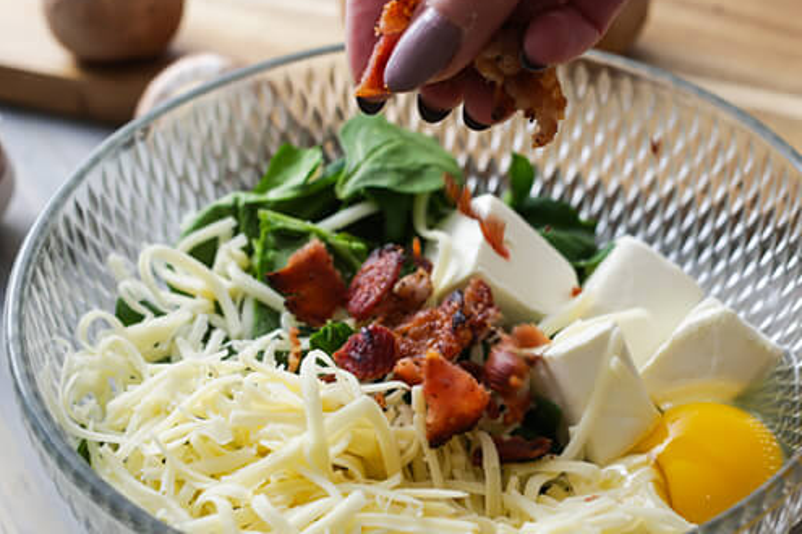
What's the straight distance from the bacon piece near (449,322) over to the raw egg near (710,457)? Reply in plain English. The actual distance between the bacon piece near (449,322) and the raw egg near (710,457) is close to 8.0 cm.
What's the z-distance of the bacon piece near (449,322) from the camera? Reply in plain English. The distance from the camera to the bacon piece near (449,322) is 43.3 cm.
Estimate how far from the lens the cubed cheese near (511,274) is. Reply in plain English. The photo places the cubed cheese near (511,274) at a depth of 45.5 cm.
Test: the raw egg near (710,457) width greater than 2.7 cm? Yes
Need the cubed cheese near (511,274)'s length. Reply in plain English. Physically, the cubed cheese near (511,274) is about 4.5 cm in length.
